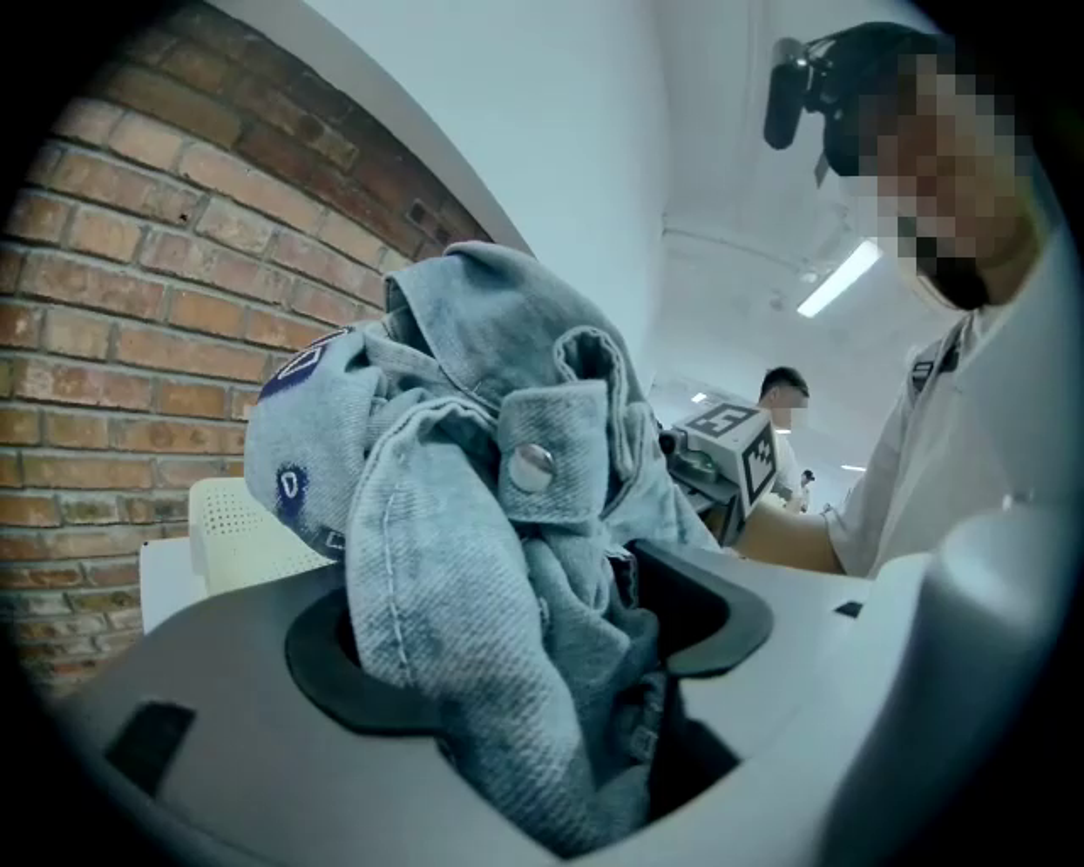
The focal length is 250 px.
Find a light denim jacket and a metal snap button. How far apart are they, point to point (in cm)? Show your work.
Light denim jacket: pixel (458, 507), depth ≈ 7.1 cm
Metal snap button: pixel (534, 463), depth ≈ 8.0 cm
Difference across the image ≈ 2.5 cm
Depth difference = 8.0 − 7.1 = 0.9 cm
Straight-line distance = √(difference across the image² + depth difference²) = √(2.5² + 0.9²) = 2.7 cm
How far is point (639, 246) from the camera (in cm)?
121.9
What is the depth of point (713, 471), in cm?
17.8
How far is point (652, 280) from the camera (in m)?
1.89
